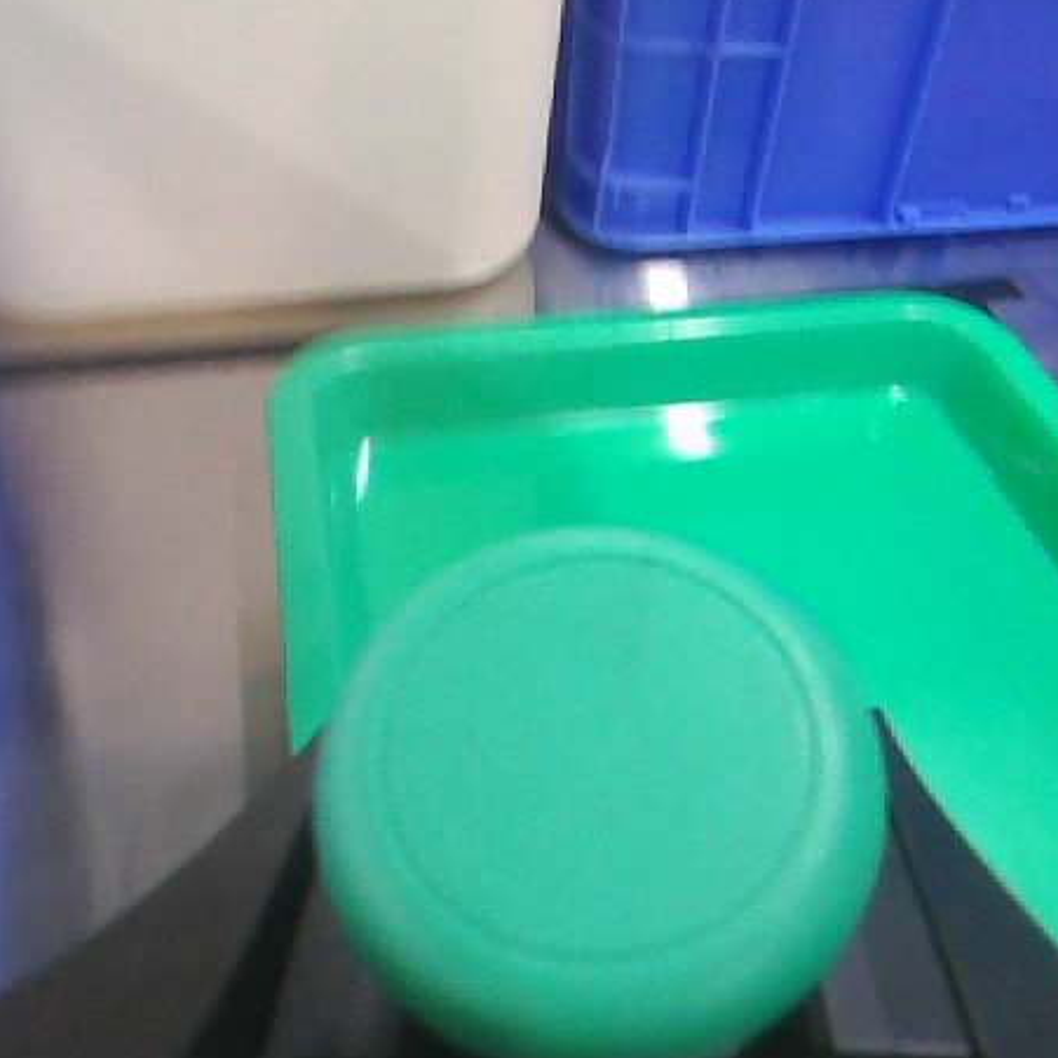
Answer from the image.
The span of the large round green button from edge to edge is 0.04 m.
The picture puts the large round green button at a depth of 0.07 m.
